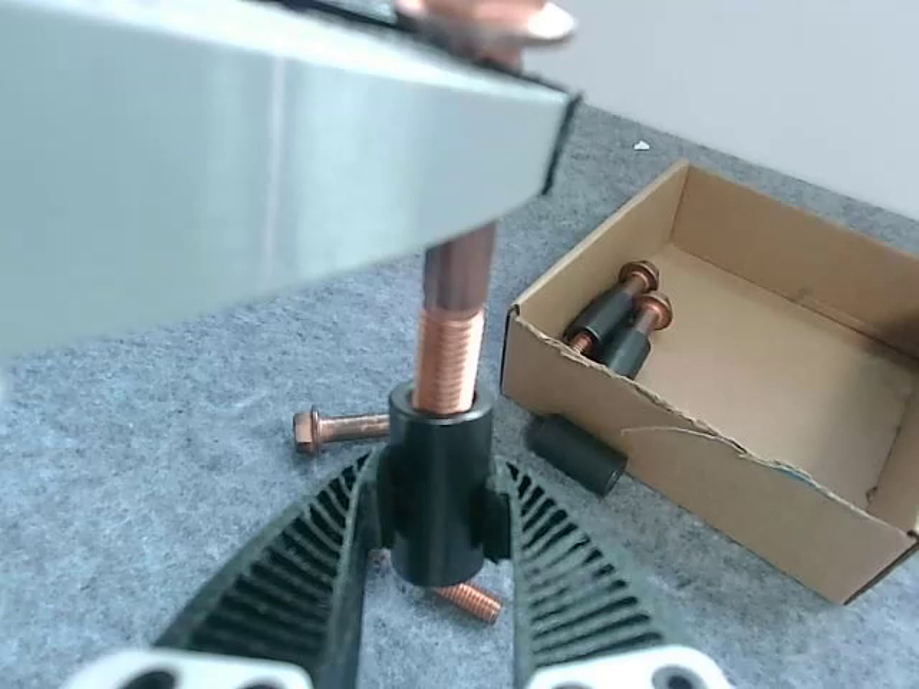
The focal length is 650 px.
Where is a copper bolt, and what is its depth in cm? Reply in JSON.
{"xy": [313, 431], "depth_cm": 25.1}
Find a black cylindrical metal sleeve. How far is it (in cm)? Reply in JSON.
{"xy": [438, 455], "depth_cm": 11.1}
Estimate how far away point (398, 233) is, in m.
0.069
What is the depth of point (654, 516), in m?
0.252
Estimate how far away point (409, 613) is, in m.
0.219
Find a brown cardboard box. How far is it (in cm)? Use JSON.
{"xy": [767, 415], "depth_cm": 29.0}
